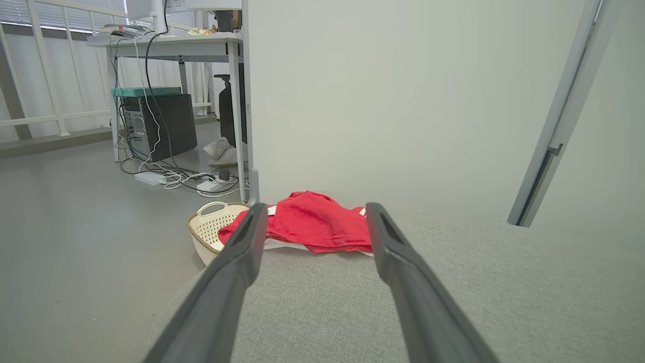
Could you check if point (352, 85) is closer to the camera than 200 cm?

yes

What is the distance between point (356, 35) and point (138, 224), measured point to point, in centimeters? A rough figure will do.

119 cm

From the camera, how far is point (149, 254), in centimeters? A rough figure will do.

93 cm

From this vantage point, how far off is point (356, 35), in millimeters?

769 mm

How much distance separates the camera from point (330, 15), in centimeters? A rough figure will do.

78 cm

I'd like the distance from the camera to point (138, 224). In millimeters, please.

1107 mm

